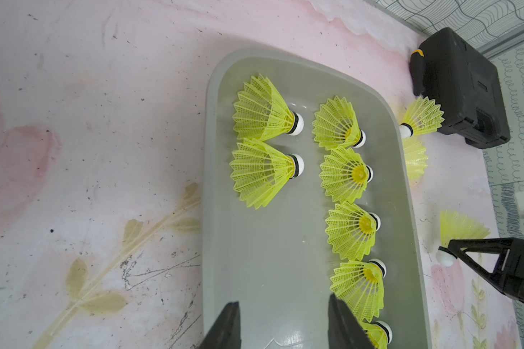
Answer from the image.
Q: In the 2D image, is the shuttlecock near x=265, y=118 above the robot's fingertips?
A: Yep.
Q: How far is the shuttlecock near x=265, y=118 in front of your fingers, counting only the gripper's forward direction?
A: It's 6.8 in.
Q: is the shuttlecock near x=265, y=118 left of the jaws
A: yep
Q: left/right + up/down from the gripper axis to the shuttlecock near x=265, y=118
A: It's 0.7 in to the left and 1.2 in up.
